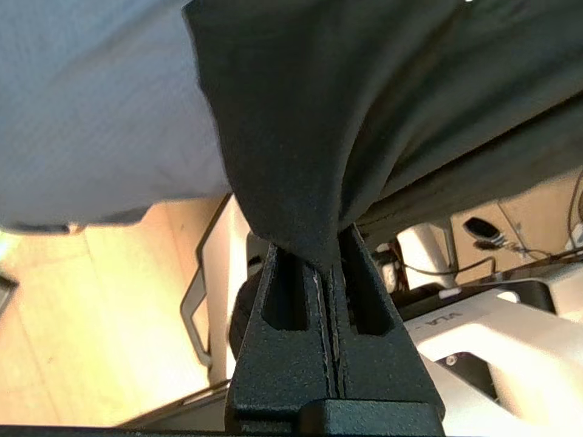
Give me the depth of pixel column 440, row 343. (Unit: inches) Approximately 14.3 inches.
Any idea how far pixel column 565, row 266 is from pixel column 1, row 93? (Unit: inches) It comes to 21.9 inches.
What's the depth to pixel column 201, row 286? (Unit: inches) That's 28.8 inches.
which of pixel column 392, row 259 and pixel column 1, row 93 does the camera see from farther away Pixel column 392, row 259 is further away.
